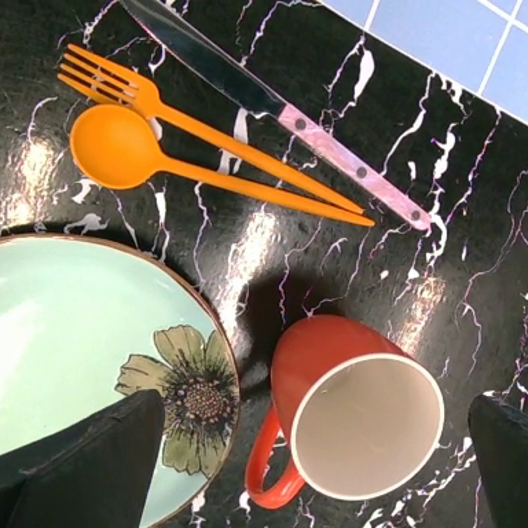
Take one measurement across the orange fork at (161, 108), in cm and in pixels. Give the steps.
Real span ≈ 14.0 cm
Endpoints: (61, 62), (308, 176)
Apparent span = √((308 − 61)² + (176 − 62)²) = 272 px
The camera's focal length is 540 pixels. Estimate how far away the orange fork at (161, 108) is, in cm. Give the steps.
Distance = focal length × real span / apparent span = 540 × 14.0 / 272 = 27.8 cm
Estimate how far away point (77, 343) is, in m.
0.308
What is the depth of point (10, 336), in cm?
29.5
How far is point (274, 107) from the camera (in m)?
0.300
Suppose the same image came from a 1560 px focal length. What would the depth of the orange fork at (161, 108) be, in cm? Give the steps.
Distance = focal length × real span / apparent span = 1560 × 14.0 / 272 = 80.3 cm
